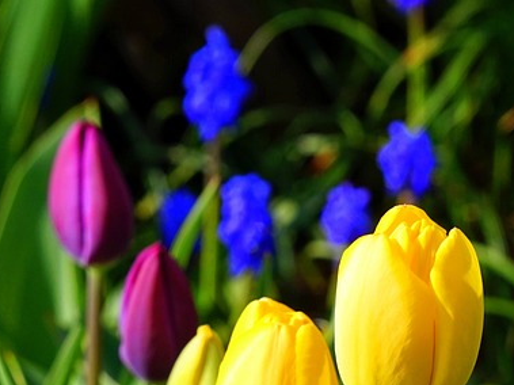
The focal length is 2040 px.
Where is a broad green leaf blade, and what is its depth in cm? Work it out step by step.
Pixel: (29, 259)
Endpoints: (26, 357), (56, 124)
Apparent span = √((56 − 26)² + (357 − 124)²) = 235 px
Real span ≈ 9.9 cm
Depth = focal length × real span / apparent span = 2040 × 9.9 / 235 = 85.9 cm
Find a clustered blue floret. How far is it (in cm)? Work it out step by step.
Pixel: (214, 86)
Endpoints: (209, 140), (219, 27)
Apparent span = √((219 − 209)² + (140 − 27)²) = 113 px
Real span ≈ 4.7 cm
Depth = focal length × real span / apparent span = 2040 × 4.7 / 113 = 84.8 cm
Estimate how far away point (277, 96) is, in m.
1.12
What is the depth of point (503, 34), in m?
1.02
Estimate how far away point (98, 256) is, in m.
0.69
